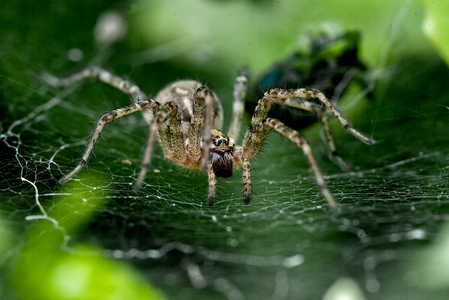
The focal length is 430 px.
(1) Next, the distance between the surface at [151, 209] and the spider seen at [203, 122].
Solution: 0.5 inches
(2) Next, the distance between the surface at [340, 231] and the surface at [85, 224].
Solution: 1.3 inches
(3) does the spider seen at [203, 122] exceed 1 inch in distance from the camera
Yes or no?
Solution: yes
